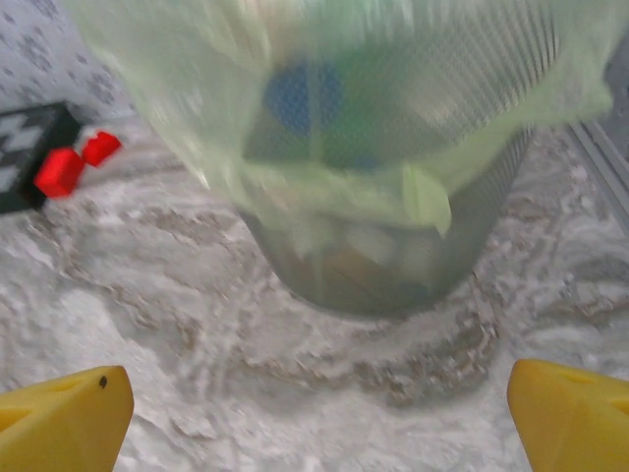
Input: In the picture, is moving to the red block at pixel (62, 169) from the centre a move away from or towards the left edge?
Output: towards
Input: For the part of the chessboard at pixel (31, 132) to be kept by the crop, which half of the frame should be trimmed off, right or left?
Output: right
